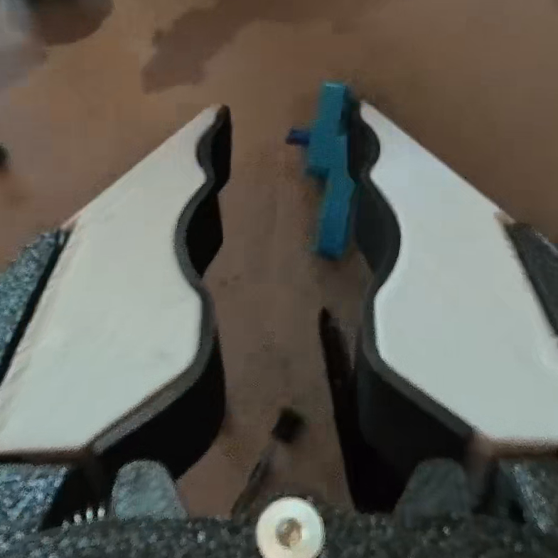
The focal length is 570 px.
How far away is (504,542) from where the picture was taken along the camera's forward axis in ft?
0.183

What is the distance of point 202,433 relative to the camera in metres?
0.081

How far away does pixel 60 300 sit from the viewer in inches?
3.29

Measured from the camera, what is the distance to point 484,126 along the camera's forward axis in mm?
180

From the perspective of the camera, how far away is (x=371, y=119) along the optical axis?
0.390ft

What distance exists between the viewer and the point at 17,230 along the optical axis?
20.9cm

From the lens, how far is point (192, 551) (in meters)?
0.056

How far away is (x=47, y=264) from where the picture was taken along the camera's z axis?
88 millimetres
